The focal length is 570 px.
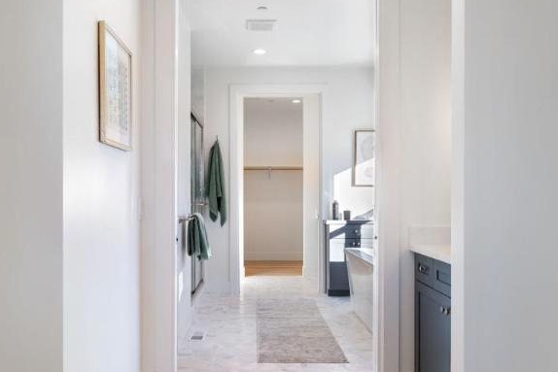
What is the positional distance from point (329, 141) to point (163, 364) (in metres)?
4.05

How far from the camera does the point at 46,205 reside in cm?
173

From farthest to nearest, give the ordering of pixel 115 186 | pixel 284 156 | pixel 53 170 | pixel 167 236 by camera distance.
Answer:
pixel 284 156 → pixel 167 236 → pixel 115 186 → pixel 53 170

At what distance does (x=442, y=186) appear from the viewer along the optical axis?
3.13 meters

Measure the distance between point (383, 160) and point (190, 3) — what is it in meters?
2.17

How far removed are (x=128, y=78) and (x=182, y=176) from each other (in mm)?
1834

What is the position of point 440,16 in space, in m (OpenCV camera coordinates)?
(0.87, -0.91, 3.14)

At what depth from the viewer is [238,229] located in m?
6.44

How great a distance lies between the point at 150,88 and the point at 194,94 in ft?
9.17

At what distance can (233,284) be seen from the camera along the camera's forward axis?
633 cm

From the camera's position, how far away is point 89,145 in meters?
2.05

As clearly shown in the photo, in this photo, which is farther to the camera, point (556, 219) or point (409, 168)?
point (409, 168)

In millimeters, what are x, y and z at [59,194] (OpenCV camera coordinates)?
(-687, 28, 1736)

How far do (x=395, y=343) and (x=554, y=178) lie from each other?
154 cm

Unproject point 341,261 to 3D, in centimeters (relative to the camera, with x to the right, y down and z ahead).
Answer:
(68, 83, 626)

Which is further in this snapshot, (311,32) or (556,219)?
(311,32)

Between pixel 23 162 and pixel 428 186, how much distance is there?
2.11 m

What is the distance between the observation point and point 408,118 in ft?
10.2

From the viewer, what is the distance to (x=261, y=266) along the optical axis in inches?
358

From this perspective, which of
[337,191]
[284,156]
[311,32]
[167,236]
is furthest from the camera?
[284,156]

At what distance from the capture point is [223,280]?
635 cm

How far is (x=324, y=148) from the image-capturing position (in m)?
6.57

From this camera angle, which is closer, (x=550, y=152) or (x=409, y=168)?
(x=550, y=152)
